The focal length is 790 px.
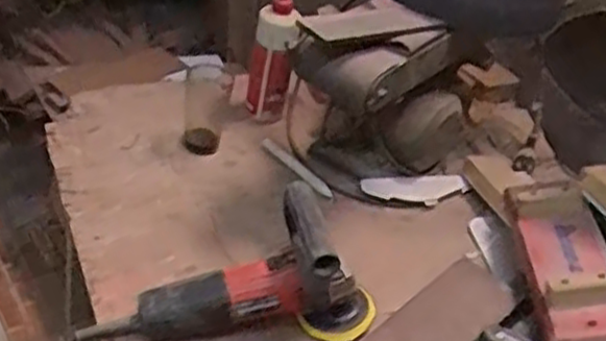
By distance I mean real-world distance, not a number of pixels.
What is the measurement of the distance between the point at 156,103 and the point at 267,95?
0.175 m

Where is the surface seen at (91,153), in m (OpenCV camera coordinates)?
(-0.314, -0.025, 1.159)

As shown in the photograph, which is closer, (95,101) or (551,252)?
(551,252)

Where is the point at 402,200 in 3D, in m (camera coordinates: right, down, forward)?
(0.142, 0.043, 1.136)

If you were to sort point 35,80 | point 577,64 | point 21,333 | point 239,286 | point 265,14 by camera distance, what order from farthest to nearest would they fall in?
point 35,80 > point 21,333 > point 577,64 > point 265,14 > point 239,286

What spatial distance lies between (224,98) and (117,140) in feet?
0.574

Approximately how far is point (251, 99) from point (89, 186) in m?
0.305

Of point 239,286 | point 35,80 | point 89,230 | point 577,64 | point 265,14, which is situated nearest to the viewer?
point 239,286

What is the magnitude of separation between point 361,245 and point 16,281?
3.315 feet

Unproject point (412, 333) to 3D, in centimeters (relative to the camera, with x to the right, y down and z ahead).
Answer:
(12.5, 18.6, 90.4)

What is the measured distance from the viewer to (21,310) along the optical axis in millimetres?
1734

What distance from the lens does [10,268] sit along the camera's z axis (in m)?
1.797

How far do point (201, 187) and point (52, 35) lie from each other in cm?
109.7

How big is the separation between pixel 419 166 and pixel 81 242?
495 millimetres

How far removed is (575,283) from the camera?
88.7 centimetres

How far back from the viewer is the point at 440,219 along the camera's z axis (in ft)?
3.687

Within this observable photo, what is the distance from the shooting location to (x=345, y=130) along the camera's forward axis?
46.10 inches

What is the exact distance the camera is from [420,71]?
100.4cm

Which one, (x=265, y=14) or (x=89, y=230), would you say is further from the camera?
(x=265, y=14)

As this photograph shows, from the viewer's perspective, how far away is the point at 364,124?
115.4 cm

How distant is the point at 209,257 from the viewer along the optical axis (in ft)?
3.422

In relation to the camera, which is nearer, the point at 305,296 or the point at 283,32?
the point at 305,296

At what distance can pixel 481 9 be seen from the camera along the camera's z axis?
43.72 inches
